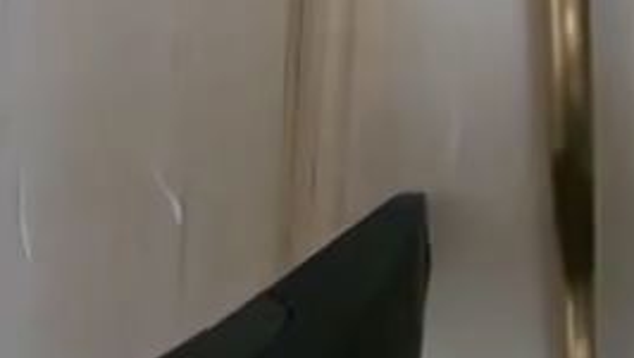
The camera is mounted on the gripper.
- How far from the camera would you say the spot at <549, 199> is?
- 106 millimetres
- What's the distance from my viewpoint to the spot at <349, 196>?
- 107 millimetres
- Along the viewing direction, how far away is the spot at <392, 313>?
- 83 millimetres
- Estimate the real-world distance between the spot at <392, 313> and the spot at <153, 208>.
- 39 millimetres
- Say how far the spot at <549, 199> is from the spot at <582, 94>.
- 16 millimetres
